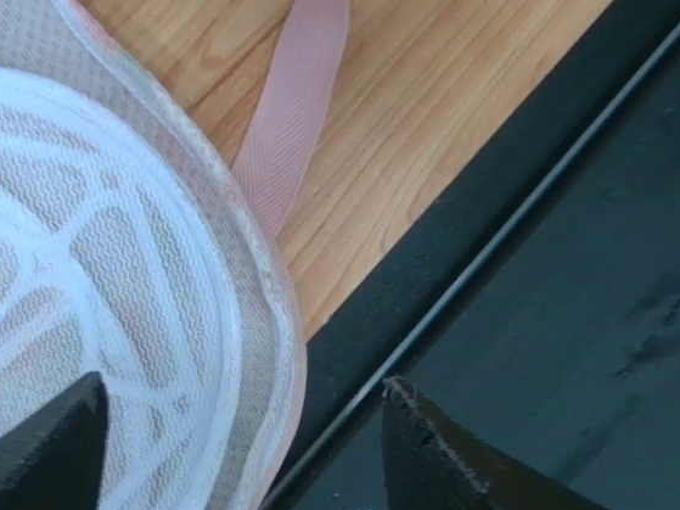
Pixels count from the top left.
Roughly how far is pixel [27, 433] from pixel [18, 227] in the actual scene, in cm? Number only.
11.7
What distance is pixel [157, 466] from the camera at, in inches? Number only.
8.5
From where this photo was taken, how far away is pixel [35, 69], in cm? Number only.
21.1
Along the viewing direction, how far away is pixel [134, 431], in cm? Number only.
21.5
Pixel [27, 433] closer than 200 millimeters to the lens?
yes
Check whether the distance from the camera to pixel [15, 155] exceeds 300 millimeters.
no
